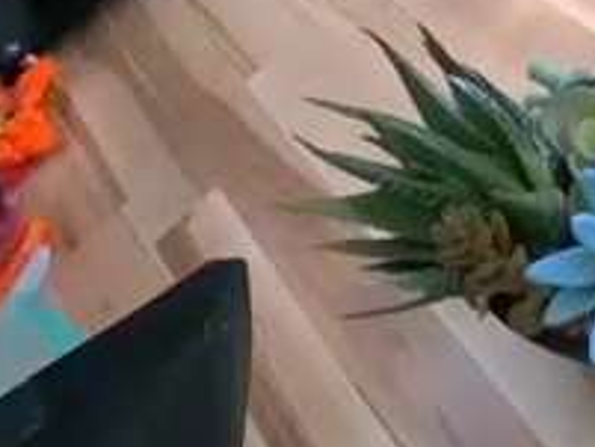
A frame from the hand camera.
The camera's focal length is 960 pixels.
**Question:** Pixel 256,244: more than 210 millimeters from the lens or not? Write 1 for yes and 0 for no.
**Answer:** 1

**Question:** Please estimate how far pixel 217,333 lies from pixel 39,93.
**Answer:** approximately 542 millimeters

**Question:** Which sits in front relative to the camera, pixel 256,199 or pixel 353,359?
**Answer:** pixel 353,359

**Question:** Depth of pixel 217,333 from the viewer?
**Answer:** approximately 89 millimeters

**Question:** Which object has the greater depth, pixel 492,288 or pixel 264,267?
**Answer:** pixel 264,267

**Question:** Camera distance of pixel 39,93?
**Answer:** approximately 602 millimeters

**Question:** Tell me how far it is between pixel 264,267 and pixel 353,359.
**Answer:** approximately 73 millimeters

